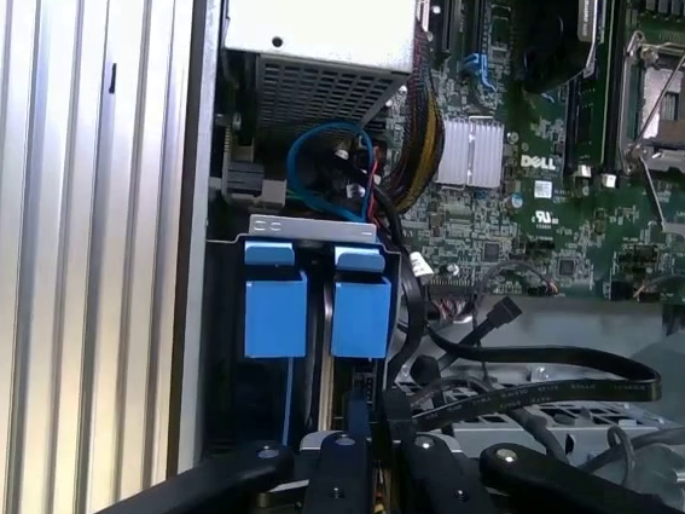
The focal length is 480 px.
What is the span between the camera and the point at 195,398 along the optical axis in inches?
5.72

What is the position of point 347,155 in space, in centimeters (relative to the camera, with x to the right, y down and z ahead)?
(0.2, -5.0, 23.5)

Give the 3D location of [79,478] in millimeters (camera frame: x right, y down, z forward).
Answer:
(-166, 140, 294)

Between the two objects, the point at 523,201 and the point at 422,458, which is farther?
the point at 523,201

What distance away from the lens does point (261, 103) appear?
0.197 meters

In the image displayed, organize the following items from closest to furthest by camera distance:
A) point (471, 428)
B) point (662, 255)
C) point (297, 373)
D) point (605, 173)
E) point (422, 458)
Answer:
point (422, 458) → point (297, 373) → point (471, 428) → point (605, 173) → point (662, 255)

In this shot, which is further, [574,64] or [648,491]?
[574,64]

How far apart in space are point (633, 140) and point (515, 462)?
0.317m

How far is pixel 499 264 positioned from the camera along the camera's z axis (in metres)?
0.323

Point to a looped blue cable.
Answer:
(328,166)

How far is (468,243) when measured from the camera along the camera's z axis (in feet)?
1.047

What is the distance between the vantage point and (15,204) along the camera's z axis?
28.4 centimetres

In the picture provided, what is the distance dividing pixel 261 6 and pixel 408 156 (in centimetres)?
11.1

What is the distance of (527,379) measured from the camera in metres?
0.345

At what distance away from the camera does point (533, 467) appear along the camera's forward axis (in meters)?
0.101

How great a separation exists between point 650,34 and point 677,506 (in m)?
0.308

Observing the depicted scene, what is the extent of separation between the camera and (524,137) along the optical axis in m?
0.325

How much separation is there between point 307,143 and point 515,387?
5.63 inches
